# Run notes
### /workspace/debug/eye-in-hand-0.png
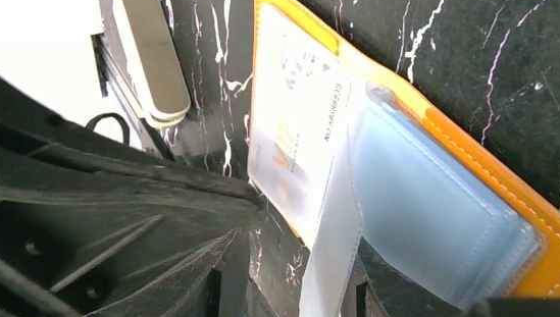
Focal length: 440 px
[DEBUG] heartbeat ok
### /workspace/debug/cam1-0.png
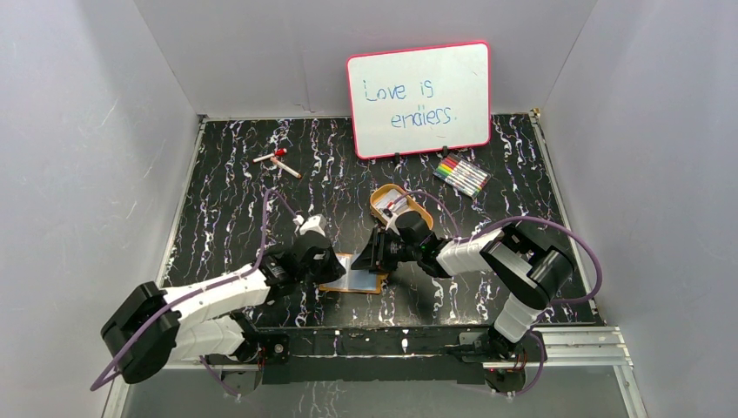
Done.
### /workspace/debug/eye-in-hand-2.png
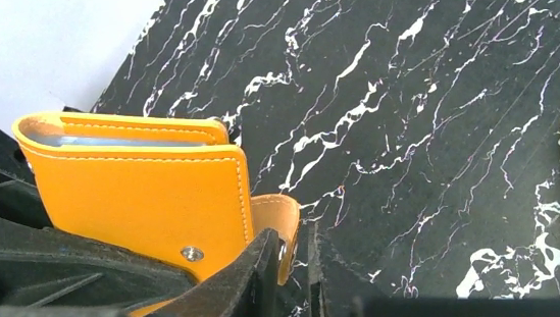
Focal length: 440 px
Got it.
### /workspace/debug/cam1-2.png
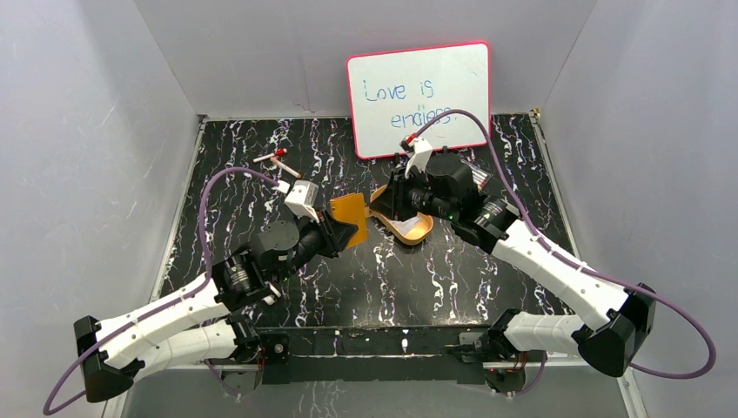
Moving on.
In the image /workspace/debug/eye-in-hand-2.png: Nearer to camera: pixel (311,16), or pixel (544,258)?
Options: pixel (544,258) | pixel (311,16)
pixel (544,258)

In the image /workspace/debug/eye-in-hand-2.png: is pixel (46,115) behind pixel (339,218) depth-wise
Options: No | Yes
No

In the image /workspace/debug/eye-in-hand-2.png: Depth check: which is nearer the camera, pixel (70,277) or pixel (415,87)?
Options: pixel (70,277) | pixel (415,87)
pixel (70,277)

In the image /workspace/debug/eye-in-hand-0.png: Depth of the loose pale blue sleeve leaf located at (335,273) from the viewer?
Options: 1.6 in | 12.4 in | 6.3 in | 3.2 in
6.3 in

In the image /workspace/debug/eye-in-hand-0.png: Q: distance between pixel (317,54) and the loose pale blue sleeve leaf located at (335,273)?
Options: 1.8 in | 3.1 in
3.1 in

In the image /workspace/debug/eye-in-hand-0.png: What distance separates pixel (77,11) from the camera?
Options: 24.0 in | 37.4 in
24.0 in

